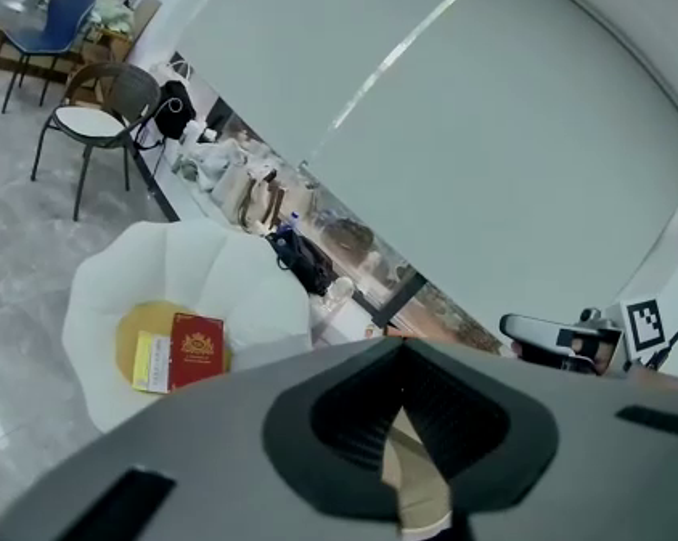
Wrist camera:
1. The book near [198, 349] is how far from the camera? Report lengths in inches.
31.4 inches
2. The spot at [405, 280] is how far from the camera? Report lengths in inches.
48.6 inches
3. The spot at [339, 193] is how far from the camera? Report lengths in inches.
45.5 inches
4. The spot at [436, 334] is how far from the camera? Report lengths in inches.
60.0 inches
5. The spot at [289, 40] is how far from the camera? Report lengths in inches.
40.9 inches
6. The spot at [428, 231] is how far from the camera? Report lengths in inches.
41.3 inches
